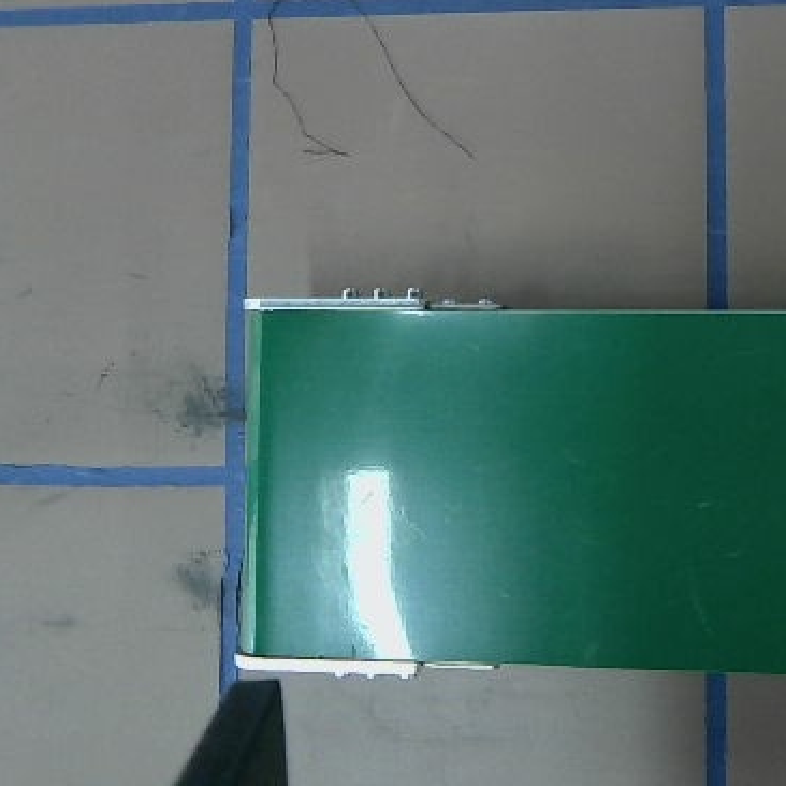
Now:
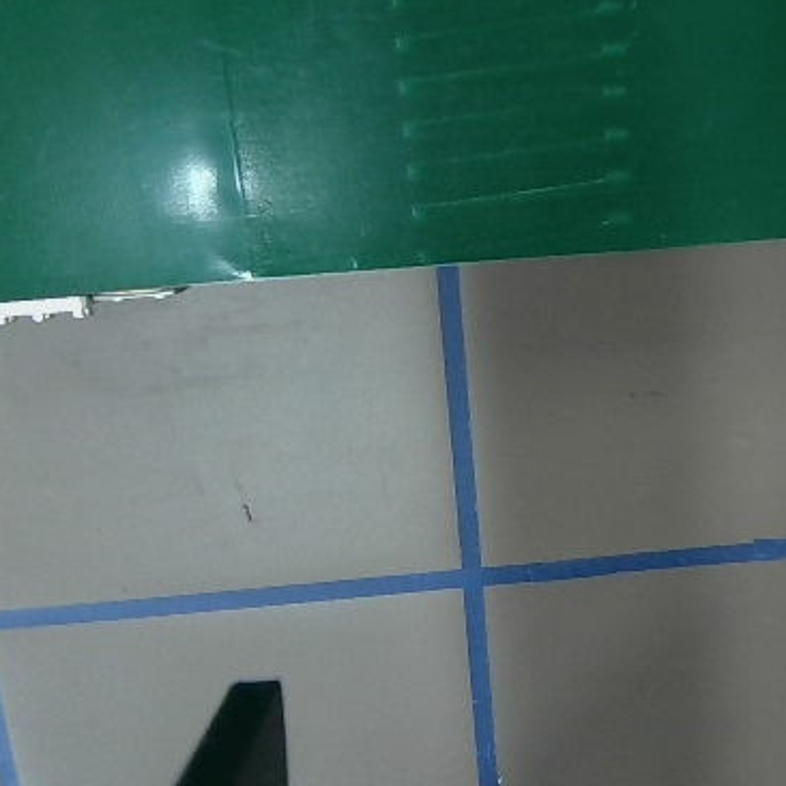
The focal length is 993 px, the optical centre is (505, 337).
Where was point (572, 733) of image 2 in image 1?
out of view
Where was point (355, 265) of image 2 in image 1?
[658, 661]
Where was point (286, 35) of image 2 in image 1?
[620, 458]
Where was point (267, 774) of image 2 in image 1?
on the gripper
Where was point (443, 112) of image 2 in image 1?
[748, 533]
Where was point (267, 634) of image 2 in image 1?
out of view
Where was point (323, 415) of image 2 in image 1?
out of view
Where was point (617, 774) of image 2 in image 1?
out of view
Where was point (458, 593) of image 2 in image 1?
out of view
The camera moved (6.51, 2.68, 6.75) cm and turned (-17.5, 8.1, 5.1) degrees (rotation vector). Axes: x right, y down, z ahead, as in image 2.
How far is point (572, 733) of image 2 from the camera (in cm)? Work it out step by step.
Match in image 1: out of view, so can't triangulate
Estimated depth ≈ 51.0 cm
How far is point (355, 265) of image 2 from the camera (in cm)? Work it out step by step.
Match in image 1: (658, 661)
Lens distortion: small
Without the rotation = (658, 661) rotated by (17.5, -8.1, -5.1) degrees = (525, 337)
Shift in x = 525 − 355 = 170 px
Pixels from centre = 525 − 505 = 20 px
Depth = (focal length × move right − pixels from centre × move ahead) ÷ shift = (993 × 6.51 − 20 × 6.75) ÷ 170 = (6464.43 − 135) ÷ 170 = 6329.43 ÷ 170 = 37.2 cm
